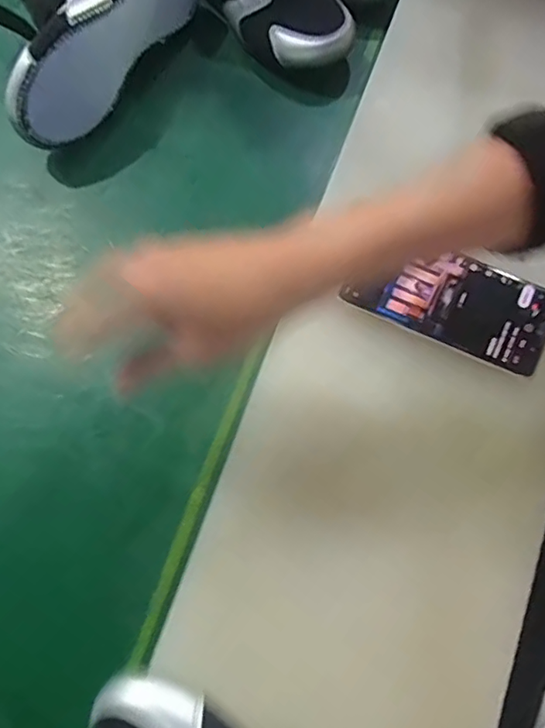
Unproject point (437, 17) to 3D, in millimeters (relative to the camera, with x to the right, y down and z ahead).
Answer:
(153, -310, 516)

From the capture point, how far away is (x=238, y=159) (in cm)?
51.8

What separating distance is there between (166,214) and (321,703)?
1.439ft

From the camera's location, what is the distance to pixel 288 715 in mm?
338

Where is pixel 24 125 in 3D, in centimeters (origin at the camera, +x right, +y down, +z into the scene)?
(-21.3, -20.1, 50.0)

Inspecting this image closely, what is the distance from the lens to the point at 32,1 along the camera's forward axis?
0.544 meters

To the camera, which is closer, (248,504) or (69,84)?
(248,504)

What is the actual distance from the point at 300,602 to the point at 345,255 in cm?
26.3

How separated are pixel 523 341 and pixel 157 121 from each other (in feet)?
1.320

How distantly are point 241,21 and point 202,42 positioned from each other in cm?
5.1

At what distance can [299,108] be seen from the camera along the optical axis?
1.792 ft

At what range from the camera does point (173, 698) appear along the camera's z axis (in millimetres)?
289

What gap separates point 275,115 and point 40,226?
246 mm

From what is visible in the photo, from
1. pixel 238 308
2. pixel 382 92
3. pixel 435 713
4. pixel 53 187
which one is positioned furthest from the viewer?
pixel 53 187

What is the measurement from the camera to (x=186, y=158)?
0.529 m

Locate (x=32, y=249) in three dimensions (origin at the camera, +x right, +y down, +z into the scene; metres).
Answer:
(-0.219, -0.100, 0.512)

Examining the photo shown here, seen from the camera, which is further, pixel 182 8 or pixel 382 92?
pixel 182 8

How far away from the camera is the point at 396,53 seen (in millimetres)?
499

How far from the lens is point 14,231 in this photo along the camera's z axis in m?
0.522

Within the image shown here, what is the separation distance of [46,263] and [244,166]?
0.663 ft

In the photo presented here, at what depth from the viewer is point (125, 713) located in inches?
11.17

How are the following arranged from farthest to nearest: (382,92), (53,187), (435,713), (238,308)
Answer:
(53,187), (382,92), (435,713), (238,308)
